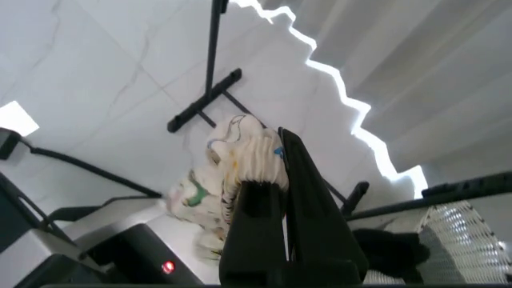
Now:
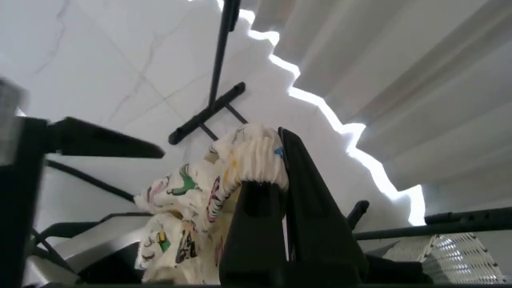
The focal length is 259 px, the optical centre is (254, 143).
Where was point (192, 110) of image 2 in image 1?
[189, 98]
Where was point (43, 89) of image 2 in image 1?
[42, 82]
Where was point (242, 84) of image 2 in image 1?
[239, 70]
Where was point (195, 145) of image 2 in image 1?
[194, 132]
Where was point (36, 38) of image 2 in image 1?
[32, 31]
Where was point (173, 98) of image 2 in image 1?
[170, 87]
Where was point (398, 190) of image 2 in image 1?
[399, 171]
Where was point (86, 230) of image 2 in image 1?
[88, 213]
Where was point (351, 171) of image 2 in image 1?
[350, 153]
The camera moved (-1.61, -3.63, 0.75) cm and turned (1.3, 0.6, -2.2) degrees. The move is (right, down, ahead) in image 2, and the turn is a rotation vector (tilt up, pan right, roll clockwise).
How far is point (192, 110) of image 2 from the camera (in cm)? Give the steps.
Match in image 1: (189, 98)
Lens distortion: small
Corrected for the turn = (189, 98) rotated by (-1.3, -0.6, 2.2) degrees = (188, 101)
Disparity in y = 101 - 110 = -9 px, too small to triangulate
Estimated depth ≈ 105.6 cm
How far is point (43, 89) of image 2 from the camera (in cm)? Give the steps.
Match in image 1: (42, 82)
Lens distortion: small
Corrected for the turn = (42, 82) rotated by (-1.3, -0.6, 2.2) degrees = (41, 80)
Disparity in y = 80 - 89 = -9 px, too small to triangulate
Estimated depth ≈ 92.6 cm
